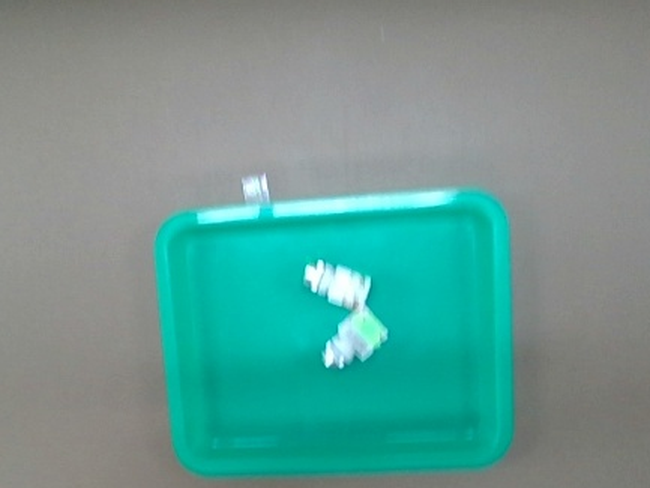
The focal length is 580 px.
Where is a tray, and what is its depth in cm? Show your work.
Pixel: (231, 388)
Opposite edges: (163, 346), (512, 326)
Apparent span = √((512 - 163)² + (346 - 326)²) = 350 px
Physical span ≈ 33.5 cm
Depth = focal length × physical span / apparent span = 580 × 33.5 / 350 = 55.5 cm
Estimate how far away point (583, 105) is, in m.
0.537
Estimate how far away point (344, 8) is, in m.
0.545
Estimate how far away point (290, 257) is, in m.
0.578
